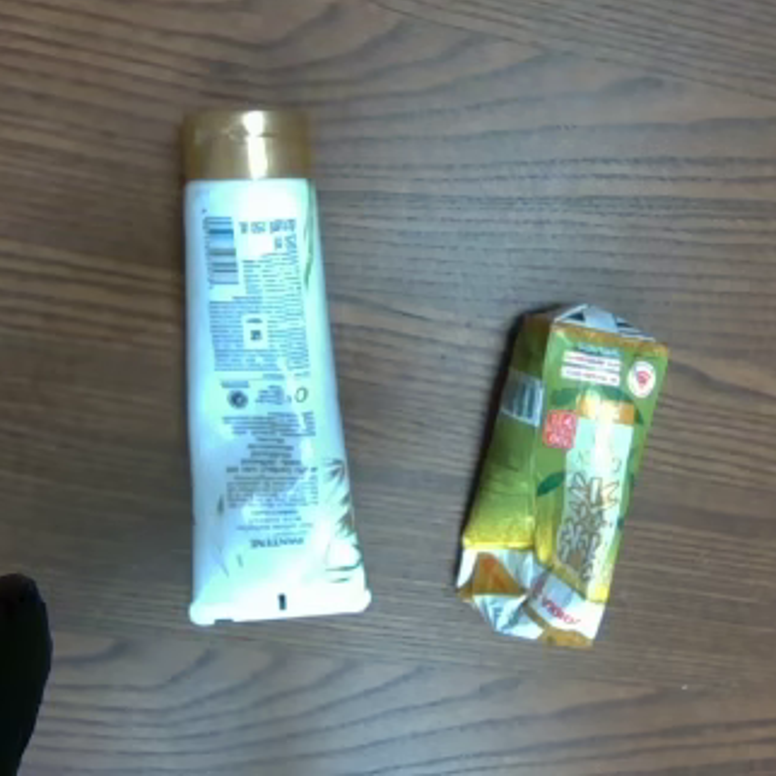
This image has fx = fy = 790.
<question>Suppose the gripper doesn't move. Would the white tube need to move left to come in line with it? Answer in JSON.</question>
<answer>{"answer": false}</answer>
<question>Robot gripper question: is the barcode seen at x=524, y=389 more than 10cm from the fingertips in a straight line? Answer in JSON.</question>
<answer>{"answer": true}</answer>
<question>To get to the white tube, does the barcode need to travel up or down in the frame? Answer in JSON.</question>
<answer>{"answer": "down"}</answer>
